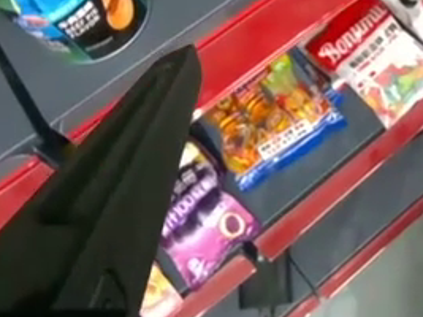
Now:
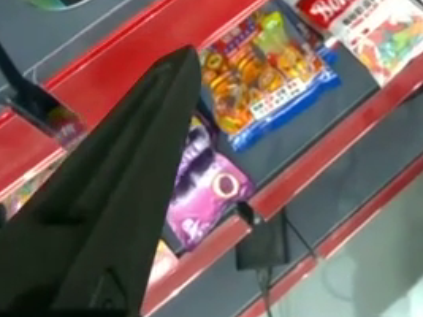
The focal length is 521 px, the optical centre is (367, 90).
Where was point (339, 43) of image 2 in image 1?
[346, 85]
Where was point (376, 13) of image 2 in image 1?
[382, 56]
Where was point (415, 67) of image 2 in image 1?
[421, 108]
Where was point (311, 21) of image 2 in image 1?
[319, 63]
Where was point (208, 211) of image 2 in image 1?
[214, 251]
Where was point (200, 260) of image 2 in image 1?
[204, 300]
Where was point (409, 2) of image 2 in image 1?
[415, 46]
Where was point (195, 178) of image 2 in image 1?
[202, 217]
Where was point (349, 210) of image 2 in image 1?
[353, 249]
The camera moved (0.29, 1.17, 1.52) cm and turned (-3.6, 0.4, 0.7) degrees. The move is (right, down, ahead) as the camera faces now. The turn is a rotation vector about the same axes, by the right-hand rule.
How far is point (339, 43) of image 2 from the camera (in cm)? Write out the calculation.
In image 1: (346, 85)
Lens distortion: small
With the camera's turn undone = (346, 85) rotated by (3.6, -0.4, -0.7) degrees = (342, 52)
Parallax in y = 52 - 43 = 9 px, too small to triangulate
Depth ~ 70.8 cm
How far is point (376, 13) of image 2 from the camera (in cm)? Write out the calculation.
In image 1: (382, 56)
Lens distortion: small
With the camera's turn undone = (382, 56) rotated by (3.6, -0.4, -0.7) degrees = (378, 23)
Parallax in y = 23 - 13 = 10 px
Pixels from centre = 23 - 90 = -67 px
Depth = (focal length * move down - pixels from centre * move ahead) / parallax = (521 * 1.17 - (-67) * 1.52) / 10 = (609.57 - (-101.84)) / 10 = 711.41 / 10 = 71.1 cm
